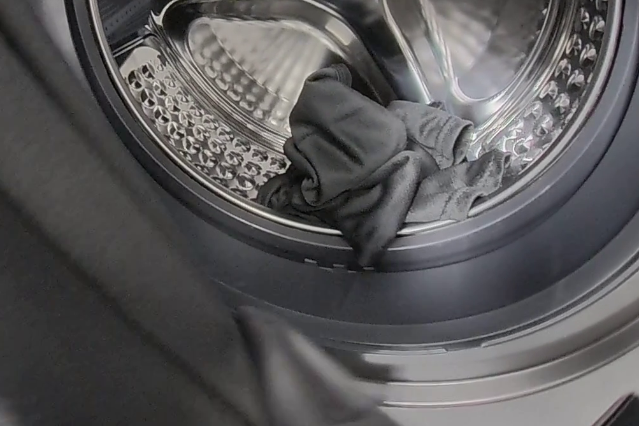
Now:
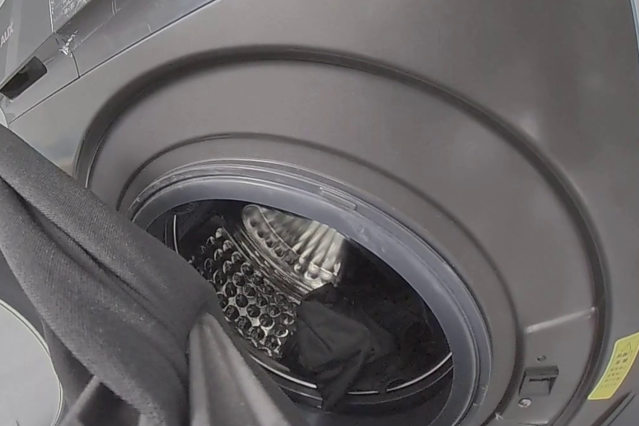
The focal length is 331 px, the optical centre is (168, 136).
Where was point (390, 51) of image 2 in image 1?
out of view
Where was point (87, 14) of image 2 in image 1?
out of view
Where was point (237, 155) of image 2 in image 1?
out of view
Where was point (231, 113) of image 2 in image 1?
out of view
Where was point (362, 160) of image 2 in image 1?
out of view
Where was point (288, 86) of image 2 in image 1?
out of view
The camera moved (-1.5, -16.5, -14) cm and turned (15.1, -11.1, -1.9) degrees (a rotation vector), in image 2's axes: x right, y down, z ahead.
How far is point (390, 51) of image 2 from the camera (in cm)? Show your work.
Match in image 1: out of view, so can't triangulate
Depth by eye ≈ 11.8 cm
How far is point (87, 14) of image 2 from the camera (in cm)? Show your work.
Match in image 1: out of view, so can't triangulate
Depth by eye ≈ 22.1 cm
